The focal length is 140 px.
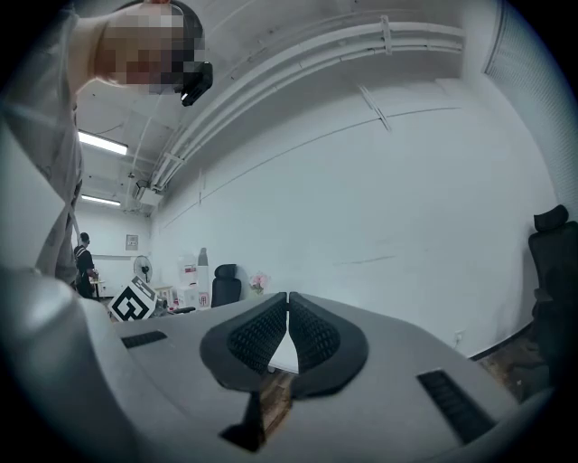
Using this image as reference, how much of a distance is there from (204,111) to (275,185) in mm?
1121

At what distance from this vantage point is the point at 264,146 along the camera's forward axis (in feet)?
4.29

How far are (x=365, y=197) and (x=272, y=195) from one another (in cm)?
75.6

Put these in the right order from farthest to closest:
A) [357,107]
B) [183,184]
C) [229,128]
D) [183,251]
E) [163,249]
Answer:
[163,249] → [183,184] → [183,251] → [229,128] → [357,107]

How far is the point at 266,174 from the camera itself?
49.04 inches

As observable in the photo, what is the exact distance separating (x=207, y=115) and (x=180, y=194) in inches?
72.22

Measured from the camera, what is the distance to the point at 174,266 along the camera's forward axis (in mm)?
2119

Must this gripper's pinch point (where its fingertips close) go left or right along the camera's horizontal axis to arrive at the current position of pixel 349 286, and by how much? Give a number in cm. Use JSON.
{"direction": "right", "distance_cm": 40.1}

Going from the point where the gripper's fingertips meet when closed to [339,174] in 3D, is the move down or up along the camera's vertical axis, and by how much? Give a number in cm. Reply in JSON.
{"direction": "up", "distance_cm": 45.4}

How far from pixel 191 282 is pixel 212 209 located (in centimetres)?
103.7

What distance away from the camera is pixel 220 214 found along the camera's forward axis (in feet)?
4.96

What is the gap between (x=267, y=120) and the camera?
134.8 centimetres

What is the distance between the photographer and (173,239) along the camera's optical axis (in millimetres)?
2192

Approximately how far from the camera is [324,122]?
1029mm

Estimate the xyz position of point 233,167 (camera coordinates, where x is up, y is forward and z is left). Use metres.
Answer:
(0.728, 1.499, 0.692)

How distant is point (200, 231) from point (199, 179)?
34.89 inches

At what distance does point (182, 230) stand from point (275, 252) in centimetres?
194.0

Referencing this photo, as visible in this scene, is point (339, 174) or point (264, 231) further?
point (264, 231)

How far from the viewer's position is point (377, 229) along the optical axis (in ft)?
2.63

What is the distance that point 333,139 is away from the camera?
3.214ft

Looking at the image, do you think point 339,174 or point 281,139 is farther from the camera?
point 281,139

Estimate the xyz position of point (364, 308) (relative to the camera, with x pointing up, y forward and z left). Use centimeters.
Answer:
(-54.4, 78.0, -49.6)

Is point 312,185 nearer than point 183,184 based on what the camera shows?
Yes

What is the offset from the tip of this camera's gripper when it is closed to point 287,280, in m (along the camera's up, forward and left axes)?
(-0.368, 0.947, 0.019)

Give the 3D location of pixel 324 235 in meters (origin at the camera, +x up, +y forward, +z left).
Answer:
(-0.053, 0.957, -0.241)

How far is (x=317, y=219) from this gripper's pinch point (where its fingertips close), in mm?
915

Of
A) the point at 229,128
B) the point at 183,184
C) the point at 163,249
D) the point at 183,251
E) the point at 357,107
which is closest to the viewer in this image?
the point at 357,107
